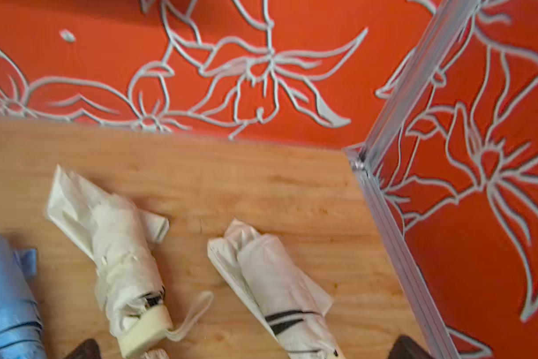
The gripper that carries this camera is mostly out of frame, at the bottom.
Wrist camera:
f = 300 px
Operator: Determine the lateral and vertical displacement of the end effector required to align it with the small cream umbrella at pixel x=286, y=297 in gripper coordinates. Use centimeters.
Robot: right 4.2 cm, down 17.0 cm
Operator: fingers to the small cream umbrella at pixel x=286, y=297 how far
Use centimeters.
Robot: 25.5 cm
